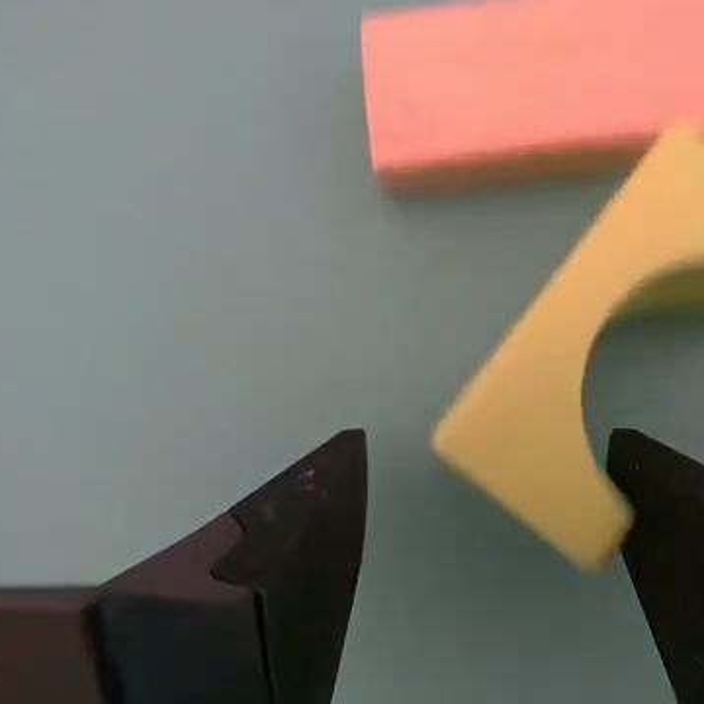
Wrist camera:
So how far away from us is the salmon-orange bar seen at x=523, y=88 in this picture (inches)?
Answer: Around 4.2 inches.
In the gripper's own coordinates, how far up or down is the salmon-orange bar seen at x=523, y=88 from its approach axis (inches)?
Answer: Up 2.4 inches.
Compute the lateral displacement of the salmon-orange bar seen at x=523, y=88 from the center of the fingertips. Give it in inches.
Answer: Right 0.2 inches.
